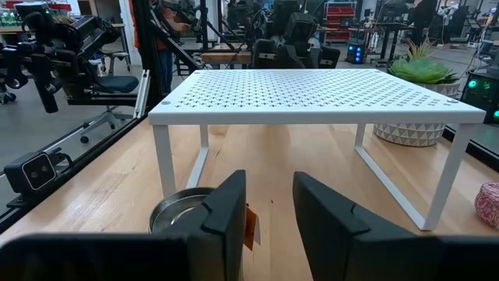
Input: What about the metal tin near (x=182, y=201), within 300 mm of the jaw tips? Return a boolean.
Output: true
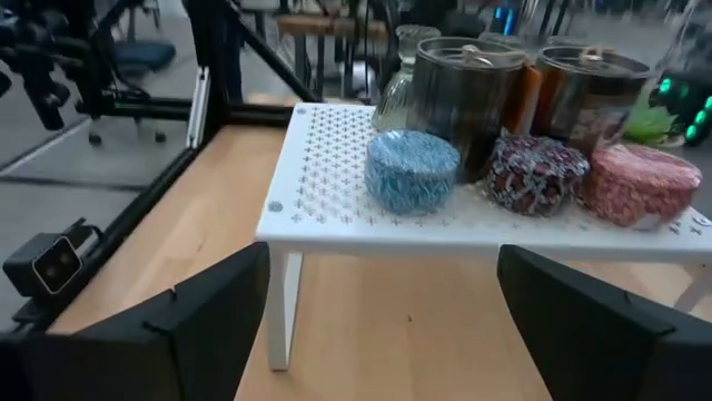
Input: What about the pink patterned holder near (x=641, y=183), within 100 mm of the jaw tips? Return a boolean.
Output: false
